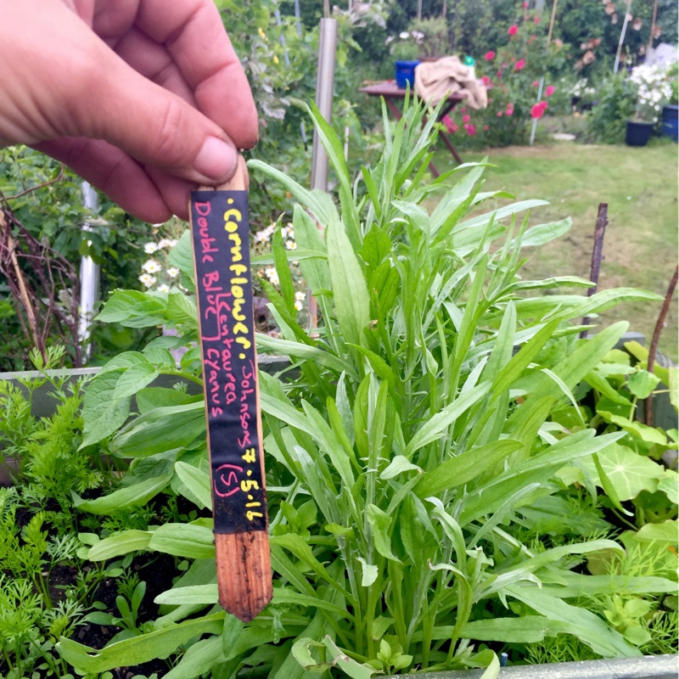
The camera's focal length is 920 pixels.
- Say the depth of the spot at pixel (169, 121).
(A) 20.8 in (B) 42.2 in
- A
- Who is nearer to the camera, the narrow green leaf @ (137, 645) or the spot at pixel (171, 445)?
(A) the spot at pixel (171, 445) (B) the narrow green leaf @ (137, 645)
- B
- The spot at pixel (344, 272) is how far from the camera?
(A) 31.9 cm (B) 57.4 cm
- B
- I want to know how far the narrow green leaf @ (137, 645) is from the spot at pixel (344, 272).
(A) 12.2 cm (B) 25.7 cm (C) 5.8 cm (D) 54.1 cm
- B
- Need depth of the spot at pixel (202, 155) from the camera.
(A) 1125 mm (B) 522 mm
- B
